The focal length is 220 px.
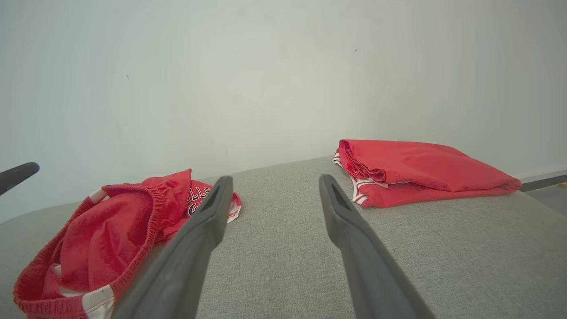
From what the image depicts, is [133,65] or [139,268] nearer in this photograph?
[139,268]

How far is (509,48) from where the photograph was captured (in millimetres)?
519

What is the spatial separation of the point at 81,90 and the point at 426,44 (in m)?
0.873

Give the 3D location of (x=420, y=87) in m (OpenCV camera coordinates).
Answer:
(0.352, -0.227, 0.558)

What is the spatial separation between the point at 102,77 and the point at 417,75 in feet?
2.608

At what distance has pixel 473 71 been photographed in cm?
54.1

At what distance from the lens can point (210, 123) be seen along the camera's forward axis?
58.3cm

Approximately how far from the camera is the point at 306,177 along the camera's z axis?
0.386 meters

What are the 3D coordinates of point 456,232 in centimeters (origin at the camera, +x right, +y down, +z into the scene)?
(18.7, 6.3, 23.3)

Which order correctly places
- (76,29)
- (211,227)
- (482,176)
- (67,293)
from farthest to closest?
(76,29) > (482,176) > (67,293) > (211,227)

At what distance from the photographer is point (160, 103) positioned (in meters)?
0.558

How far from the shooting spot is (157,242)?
10.69 inches

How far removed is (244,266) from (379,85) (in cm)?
54.2

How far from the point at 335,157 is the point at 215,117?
341 mm

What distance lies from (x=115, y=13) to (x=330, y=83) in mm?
529

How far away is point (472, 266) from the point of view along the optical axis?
19.6 centimetres

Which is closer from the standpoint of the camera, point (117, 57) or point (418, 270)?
point (418, 270)

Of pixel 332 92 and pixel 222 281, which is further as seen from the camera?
pixel 332 92

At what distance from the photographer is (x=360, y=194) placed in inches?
11.75

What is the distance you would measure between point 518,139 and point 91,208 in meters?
1.007

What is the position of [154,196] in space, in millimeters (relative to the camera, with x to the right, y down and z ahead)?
(-164, 26, 271)

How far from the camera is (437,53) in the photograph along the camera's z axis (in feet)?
1.726

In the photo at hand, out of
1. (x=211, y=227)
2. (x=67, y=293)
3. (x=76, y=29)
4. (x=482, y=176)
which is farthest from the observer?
(x=76, y=29)
